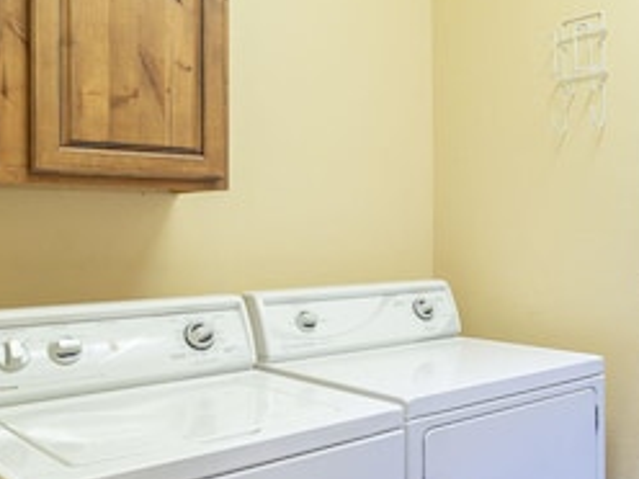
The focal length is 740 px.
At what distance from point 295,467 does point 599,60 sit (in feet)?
4.87

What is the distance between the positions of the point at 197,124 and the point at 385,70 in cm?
96

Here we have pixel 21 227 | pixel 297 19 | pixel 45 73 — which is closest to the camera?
pixel 45 73

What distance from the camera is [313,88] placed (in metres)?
2.46

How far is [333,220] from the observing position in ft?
8.21

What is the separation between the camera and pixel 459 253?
2.62 m

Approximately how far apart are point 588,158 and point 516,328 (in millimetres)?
619

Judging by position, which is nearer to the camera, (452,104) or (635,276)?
(635,276)

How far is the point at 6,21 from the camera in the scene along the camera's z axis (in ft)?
5.51

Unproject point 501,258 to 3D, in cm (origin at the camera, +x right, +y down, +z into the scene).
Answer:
(62, 7, 244)

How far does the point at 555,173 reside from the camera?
7.34 ft

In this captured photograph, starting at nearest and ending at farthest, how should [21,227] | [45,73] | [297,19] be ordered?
[45,73]
[21,227]
[297,19]

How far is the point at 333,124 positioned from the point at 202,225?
56 cm

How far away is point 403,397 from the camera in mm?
1525

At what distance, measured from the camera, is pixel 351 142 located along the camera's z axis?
2.54 m

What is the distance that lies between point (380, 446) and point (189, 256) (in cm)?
99

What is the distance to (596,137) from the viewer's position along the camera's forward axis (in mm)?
2099

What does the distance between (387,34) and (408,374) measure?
4.46ft

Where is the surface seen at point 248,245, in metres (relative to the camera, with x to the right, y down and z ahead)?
(-0.19, 0.02, 2.34)

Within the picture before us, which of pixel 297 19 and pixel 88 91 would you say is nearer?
pixel 88 91

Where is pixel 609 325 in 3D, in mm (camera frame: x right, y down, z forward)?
(860, 257, 2064)

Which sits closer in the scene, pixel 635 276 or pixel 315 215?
pixel 635 276

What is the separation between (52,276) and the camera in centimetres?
206
